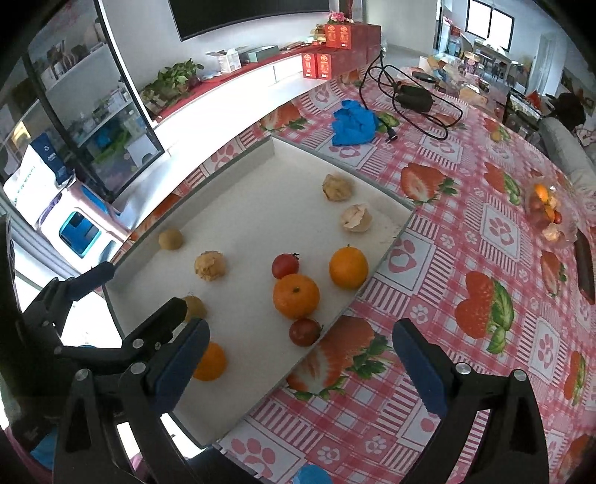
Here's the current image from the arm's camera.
| the spot at (374, 140) z distance from camera | 12 inches. |
| depth to the spot at (283, 340) | 7 inches. |
| nearest pick (the spot at (447, 377), the spot at (309, 227)) | The spot at (447, 377). |
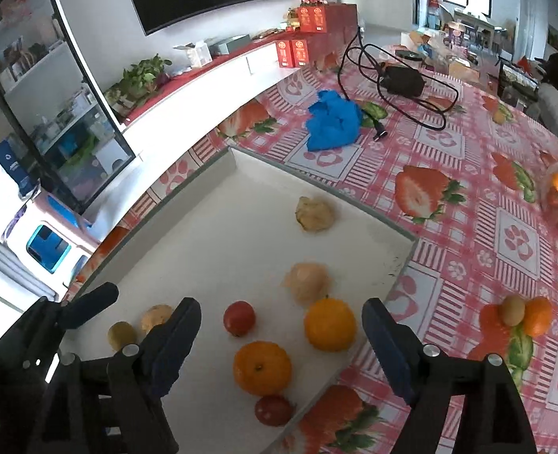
| the spot at (208, 269) z distance from camera | 8 inches. |
| depth to the spot at (246, 336) | 7 inches. |
| nearest pick (the spot at (131, 69), the spot at (218, 60)) | The spot at (131, 69). |
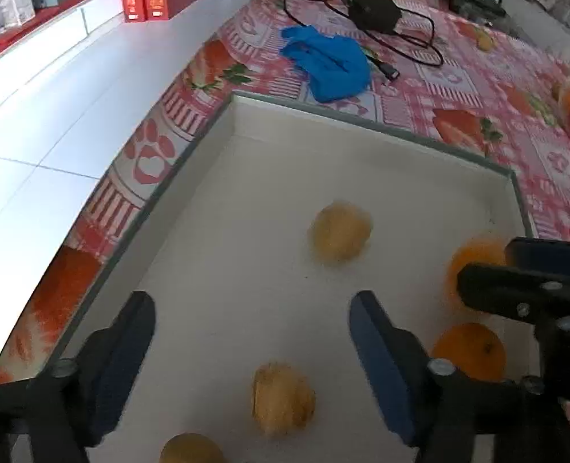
| the spot at (335, 364) z distance from camera | 6 inches. |
| depth to the spot at (28, 76) | 46 inches. |
| nearest pick (the spot at (238, 143), the spot at (417, 369)) | The spot at (417, 369). |
